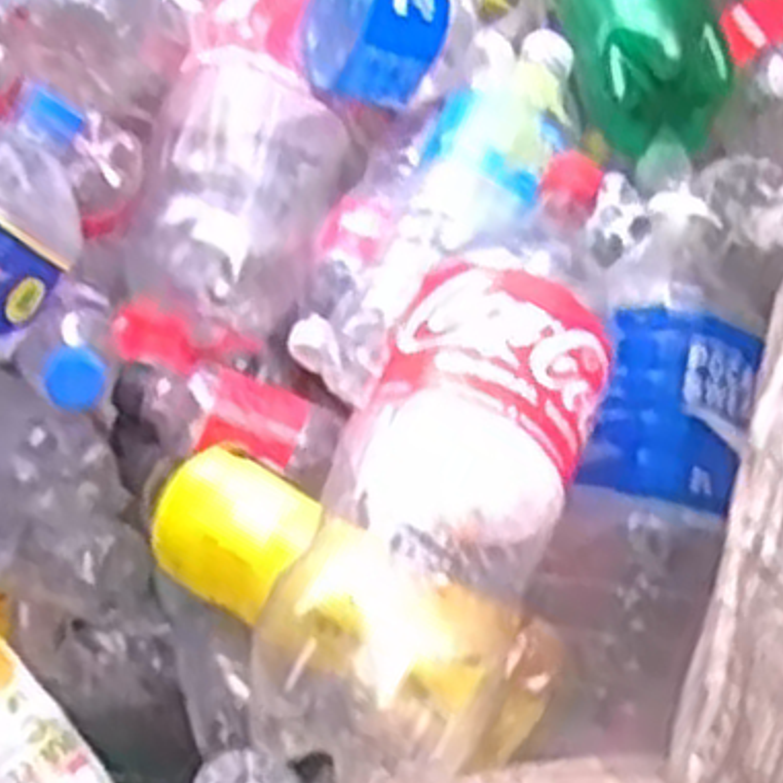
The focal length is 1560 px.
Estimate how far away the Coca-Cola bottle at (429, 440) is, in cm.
72.5
